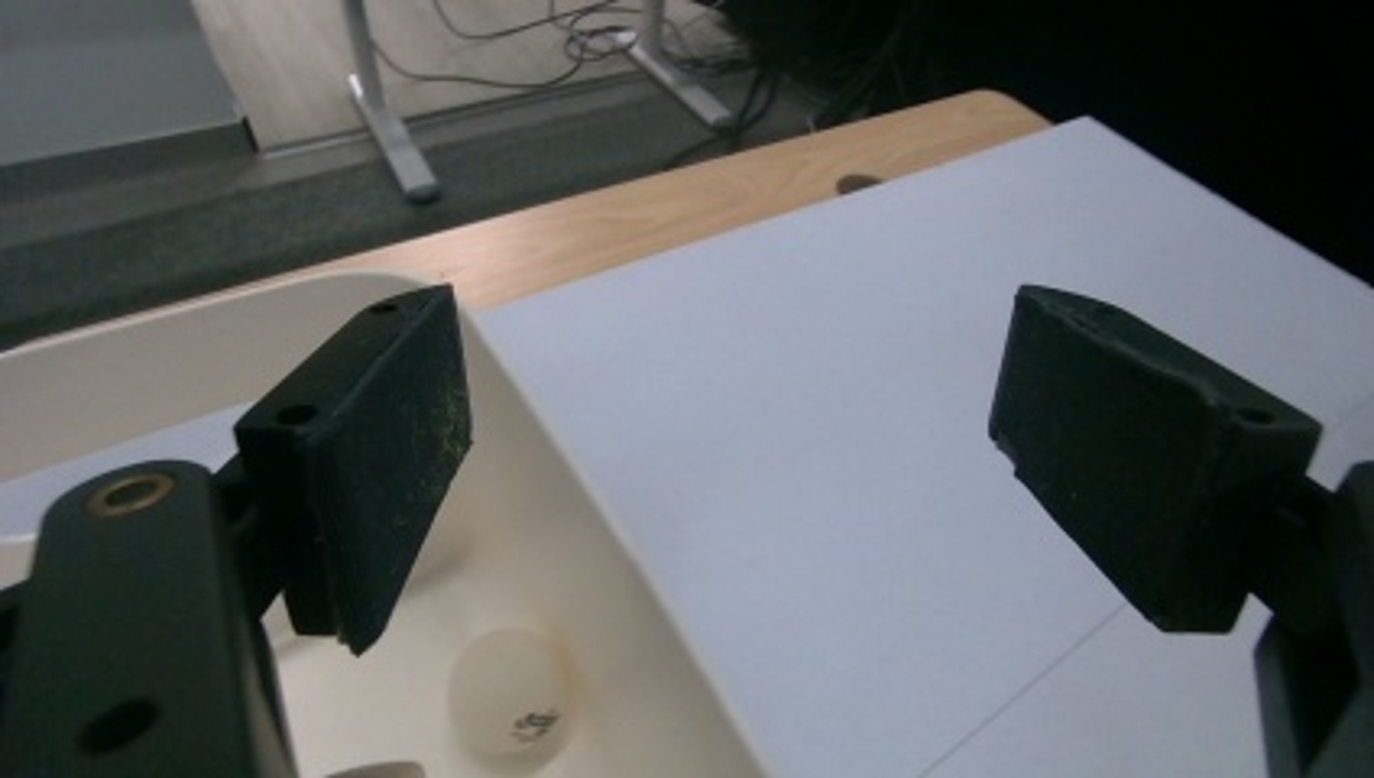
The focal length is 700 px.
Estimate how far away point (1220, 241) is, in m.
0.520
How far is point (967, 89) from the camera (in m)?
1.516
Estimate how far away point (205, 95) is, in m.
1.399
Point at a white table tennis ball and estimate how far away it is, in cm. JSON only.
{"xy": [507, 682], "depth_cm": 23.4}
